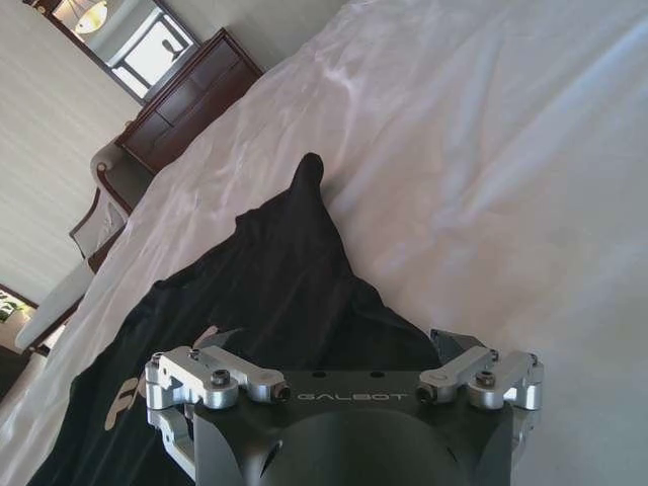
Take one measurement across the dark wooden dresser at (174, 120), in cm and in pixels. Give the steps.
Physical span ≈ 109.5 cm
Edge pixels: (137, 160), (241, 49)
Span in the image = √((241 - 137)² + (160 - 49)²) = 152 px
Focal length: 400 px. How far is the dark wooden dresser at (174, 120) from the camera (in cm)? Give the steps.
Depth = focal length × physical span / span in the image = 400 × 109.5 / 152 = 288.2 cm
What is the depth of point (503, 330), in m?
0.200
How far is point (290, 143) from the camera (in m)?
0.614
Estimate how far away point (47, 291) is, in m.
3.786
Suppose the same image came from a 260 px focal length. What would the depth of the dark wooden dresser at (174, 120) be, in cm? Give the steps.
Depth = focal length × physical span / span in the image = 260 × 109.5 / 152 = 187.3 cm
